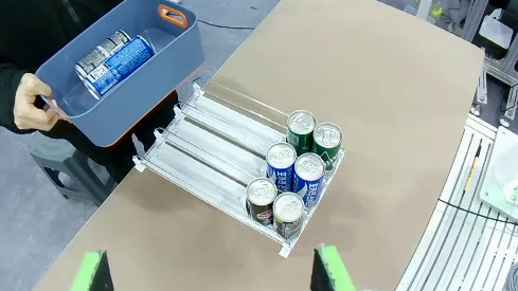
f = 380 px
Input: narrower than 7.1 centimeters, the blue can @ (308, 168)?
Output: yes
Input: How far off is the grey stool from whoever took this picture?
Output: 146.9 centimeters from the camera.
